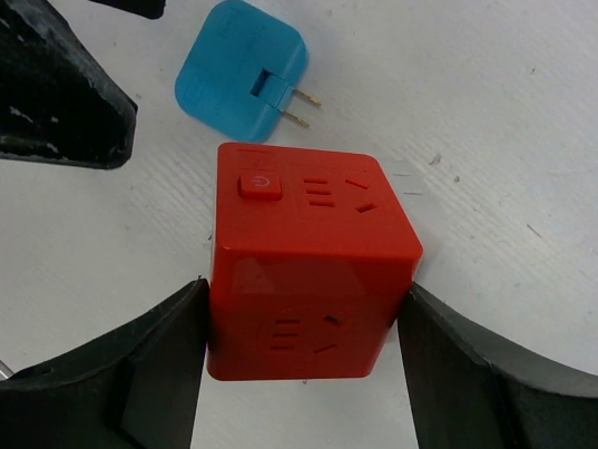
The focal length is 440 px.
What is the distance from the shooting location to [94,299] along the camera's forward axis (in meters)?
0.27

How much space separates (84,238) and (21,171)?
5.7cm

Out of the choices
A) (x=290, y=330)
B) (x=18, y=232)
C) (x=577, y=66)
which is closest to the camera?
(x=290, y=330)

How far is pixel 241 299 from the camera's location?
121mm

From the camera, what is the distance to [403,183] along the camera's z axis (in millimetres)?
235

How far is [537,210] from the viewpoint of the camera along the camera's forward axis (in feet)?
0.74

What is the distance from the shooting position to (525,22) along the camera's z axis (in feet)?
0.73

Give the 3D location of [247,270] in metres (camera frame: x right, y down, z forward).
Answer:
(-0.013, 0.012, 0.116)

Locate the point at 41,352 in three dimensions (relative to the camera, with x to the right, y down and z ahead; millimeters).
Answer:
(-162, 81, 275)

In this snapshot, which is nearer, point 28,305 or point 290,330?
point 290,330

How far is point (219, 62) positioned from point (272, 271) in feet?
0.50

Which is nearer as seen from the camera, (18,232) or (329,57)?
(329,57)

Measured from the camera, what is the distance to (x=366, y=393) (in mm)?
244

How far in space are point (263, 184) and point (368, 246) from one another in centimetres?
3.7

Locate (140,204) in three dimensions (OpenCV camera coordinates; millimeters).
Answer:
(-93, -12, 259)

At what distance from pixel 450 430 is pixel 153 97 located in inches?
9.11

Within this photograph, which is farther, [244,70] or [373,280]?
[244,70]

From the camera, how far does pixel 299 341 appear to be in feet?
0.44

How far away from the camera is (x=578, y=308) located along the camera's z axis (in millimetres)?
224

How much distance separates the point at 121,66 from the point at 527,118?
8.85 inches

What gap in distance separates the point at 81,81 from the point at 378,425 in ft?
0.77

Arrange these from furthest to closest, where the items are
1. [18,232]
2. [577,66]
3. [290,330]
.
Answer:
[18,232] → [577,66] → [290,330]

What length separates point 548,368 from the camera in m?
0.07
